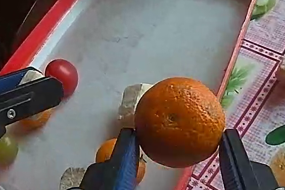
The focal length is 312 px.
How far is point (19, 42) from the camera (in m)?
0.41
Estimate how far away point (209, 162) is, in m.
0.20
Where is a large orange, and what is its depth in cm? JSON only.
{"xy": [179, 121], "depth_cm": 11.0}
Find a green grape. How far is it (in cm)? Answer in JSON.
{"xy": [4, 147], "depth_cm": 22.3}
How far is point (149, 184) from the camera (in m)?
0.20
